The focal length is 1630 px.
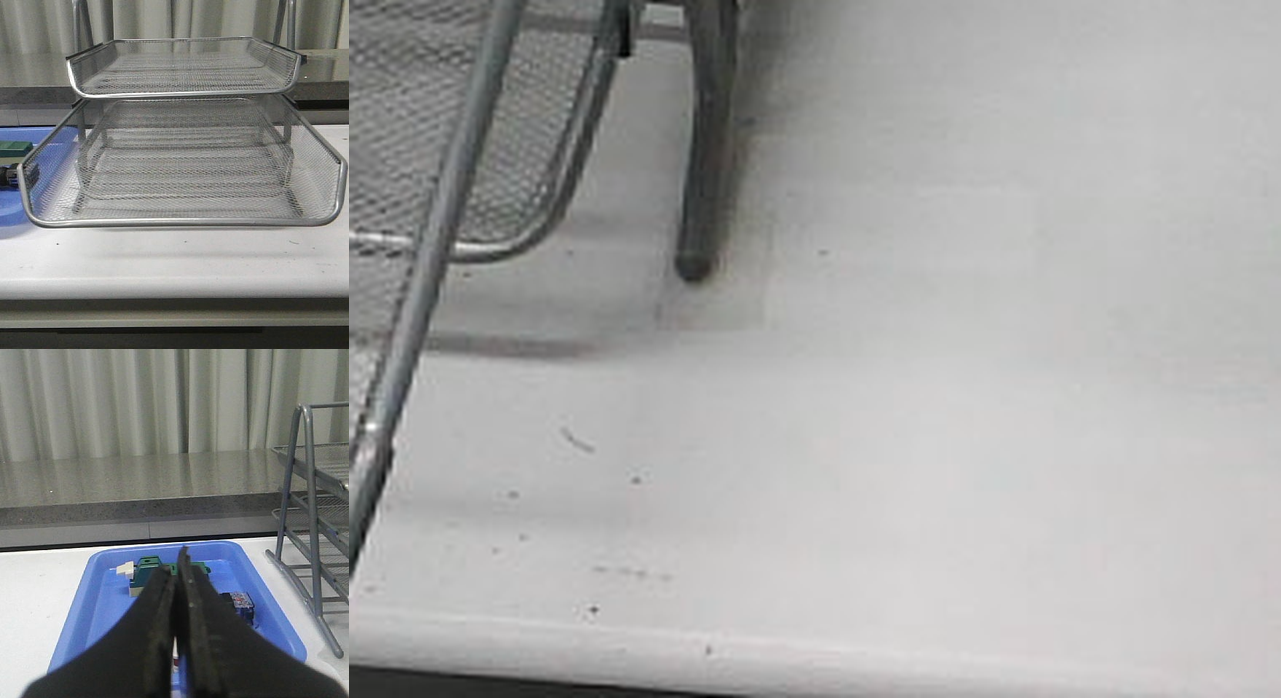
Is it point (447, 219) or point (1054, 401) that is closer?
point (447, 219)

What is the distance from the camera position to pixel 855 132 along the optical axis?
0.483 meters

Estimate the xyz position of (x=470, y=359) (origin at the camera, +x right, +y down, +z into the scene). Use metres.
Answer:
(-0.094, 0.003, 0.460)

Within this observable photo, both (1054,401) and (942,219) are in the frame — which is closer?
(1054,401)

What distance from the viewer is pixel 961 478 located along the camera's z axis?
1.379 feet

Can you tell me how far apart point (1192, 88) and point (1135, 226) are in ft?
0.168

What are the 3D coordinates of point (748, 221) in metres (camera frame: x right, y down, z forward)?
(-0.019, -0.036, 0.472)

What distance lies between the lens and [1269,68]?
47.7 centimetres

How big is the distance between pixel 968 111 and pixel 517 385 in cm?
15.1

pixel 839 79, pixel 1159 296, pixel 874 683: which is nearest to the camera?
pixel 874 683

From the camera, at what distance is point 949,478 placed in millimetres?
421

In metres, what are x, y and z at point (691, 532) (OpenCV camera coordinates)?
(-0.032, 0.047, 0.423)

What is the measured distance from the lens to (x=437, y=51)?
496mm

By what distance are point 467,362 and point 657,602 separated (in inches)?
3.67

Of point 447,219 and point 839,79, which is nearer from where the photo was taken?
point 447,219

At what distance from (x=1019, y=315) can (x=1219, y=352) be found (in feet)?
0.180

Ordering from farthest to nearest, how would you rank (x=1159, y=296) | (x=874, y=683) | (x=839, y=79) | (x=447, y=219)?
(x=839, y=79), (x=1159, y=296), (x=874, y=683), (x=447, y=219)

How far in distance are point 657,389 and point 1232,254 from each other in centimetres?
16.1

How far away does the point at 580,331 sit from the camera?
46.0 centimetres

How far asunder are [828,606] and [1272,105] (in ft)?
0.646

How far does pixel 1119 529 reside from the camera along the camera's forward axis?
1.335 ft

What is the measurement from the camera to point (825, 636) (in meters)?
0.404

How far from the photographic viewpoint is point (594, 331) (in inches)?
18.08
